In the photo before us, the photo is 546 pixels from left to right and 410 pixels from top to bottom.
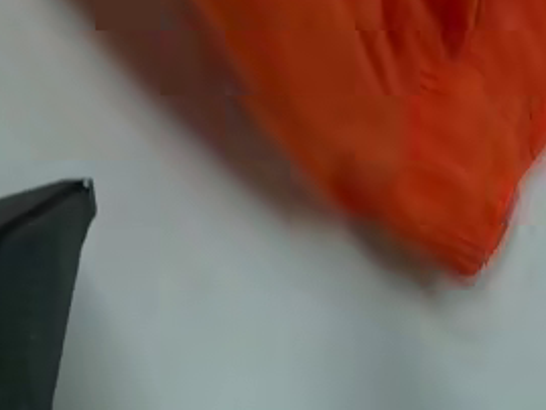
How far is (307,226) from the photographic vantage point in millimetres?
150

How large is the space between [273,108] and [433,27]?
4.7cm

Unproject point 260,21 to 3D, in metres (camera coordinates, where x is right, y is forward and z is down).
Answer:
(-0.002, 0.126, -0.029)

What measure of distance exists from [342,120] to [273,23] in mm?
23

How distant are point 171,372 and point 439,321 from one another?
6.1 centimetres

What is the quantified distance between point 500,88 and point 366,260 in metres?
0.052

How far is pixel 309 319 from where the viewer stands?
0.475 feet

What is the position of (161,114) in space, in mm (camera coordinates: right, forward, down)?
(-19, 138, -16)

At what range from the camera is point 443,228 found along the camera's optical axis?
15.3 centimetres

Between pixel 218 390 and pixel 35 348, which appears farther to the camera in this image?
pixel 218 390

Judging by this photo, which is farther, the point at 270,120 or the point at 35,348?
the point at 270,120

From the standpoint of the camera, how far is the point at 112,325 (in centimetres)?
12.3

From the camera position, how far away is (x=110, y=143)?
13.1 centimetres

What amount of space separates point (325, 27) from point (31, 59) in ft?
0.158

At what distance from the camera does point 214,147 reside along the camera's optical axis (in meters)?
0.142

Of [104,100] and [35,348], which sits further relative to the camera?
[104,100]

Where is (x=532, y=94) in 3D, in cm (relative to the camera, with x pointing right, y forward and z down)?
(6.0, 18.4, -2.6)

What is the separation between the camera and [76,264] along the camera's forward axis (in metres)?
0.096

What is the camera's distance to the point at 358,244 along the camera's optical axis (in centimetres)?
15.6

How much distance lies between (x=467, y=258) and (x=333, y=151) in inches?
1.45

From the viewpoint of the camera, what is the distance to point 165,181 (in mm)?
135
